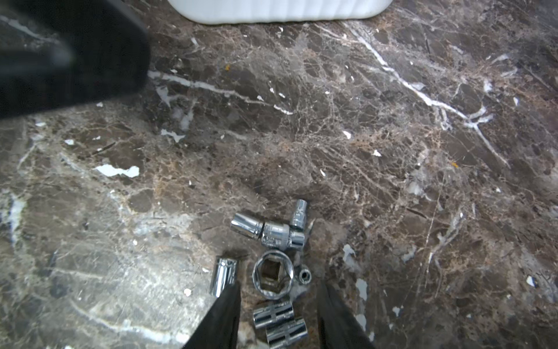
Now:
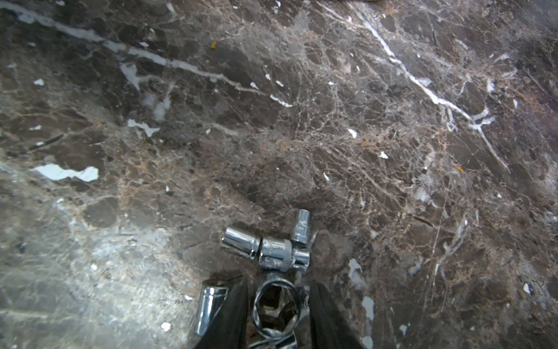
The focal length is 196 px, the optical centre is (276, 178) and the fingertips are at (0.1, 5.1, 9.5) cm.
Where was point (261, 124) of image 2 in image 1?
[266, 129]
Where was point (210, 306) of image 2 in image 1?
[222, 273]
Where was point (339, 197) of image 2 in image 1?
[334, 190]
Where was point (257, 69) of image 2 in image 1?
[262, 85]
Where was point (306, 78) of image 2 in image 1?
[305, 89]
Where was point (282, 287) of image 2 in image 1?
[280, 260]
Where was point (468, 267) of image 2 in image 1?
[464, 257]
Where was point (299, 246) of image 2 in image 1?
[296, 230]
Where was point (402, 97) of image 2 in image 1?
[395, 101]
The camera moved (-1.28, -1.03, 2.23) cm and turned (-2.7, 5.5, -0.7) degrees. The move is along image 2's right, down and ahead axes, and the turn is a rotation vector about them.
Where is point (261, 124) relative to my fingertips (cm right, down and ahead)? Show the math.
Match in image 1: (266, 129)
Lens distortion: small
Without the rotation = (266, 129) rotated by (2.7, -5.5, 0.7) degrees = (247, 118)
Disparity in x = 247 - 261 = -14 px
Pixels from centre = 247 - 276 = -29 px
Depth = (focal length * move right - pixels from centre * move ahead) / disparity = (196 * (-1.28) - (-29) * 2.23) / (-14) = (-250.88 - (-64.67)) / (-14) = -186.21 / (-14) = 13.3 cm
Right of the camera: about -1.0 cm
Down from the camera: about -3.4 cm
From the fingertips = (right, down, depth) - fingertips = (-1.0, -3.4, 13.3) - (0.1, 5.1, 9.5) = (-1.1, -8.5, 3.8) cm
Would closing now pinch that exact spot? no
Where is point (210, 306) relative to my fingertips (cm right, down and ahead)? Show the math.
Match in image 1: (222, 273)
Lens distortion: small
Without the rotation = (222, 273) rotated by (2.7, -5.5, 0.7) degrees = (201, 264)
Disparity in y = 264 - 306 = -42 px
Pixels from centre = 264 - 178 = 86 px
Depth = (focal length * move down - pixels from centre * move ahead) / disparity = (196 * (-1.03) - 86 * 2.23) / (-42) = (-201.88 - 191.78) / (-42) = -393.66 / (-42) = 9.4 cm
Right of the camera: about -3.1 cm
Down from the camera: about 5.7 cm
From the fingertips = (right, down, depth) - fingertips = (-3.1, 5.7, 9.4) - (0.1, 5.1, 9.5) = (-3.2, 0.6, -0.1) cm
Would closing now pinch that exact spot? maybe
